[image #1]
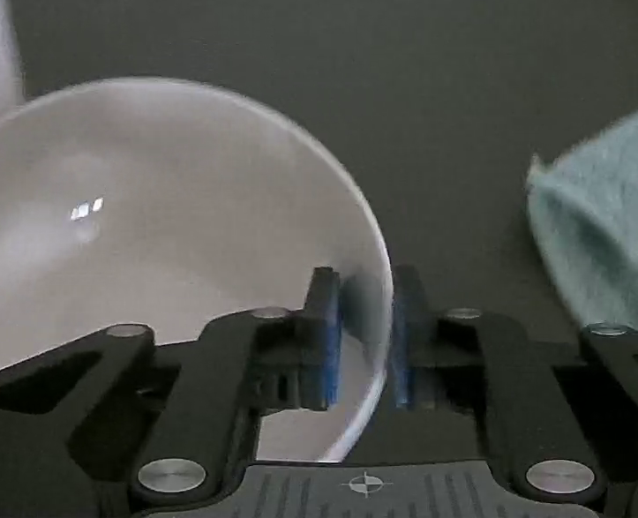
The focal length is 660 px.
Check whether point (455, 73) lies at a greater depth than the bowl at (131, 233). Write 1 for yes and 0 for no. 1
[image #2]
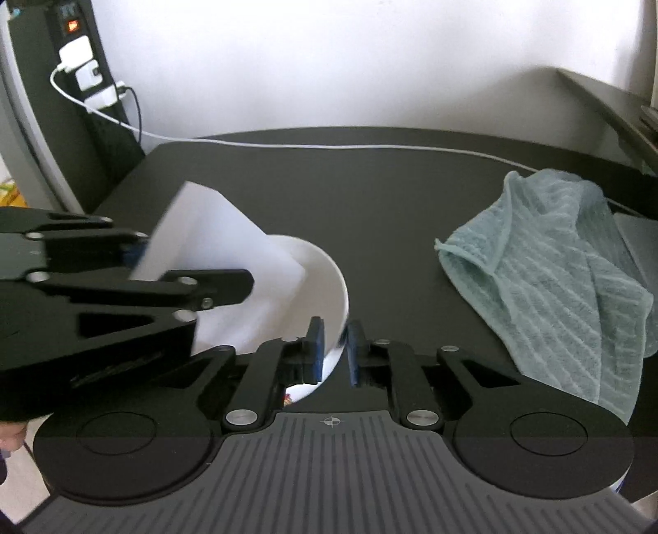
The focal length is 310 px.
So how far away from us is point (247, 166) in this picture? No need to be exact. 38 centimeters.
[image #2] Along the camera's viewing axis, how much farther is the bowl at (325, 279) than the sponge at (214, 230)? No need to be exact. 3 centimeters.
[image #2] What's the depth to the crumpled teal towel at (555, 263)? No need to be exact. 21 centimeters.
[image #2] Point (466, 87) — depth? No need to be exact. 34 centimeters.
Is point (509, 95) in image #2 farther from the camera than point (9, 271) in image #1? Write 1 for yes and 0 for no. 1
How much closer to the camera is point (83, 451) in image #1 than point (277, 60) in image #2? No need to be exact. 30 centimeters.
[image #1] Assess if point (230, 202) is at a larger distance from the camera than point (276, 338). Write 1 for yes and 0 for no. 1
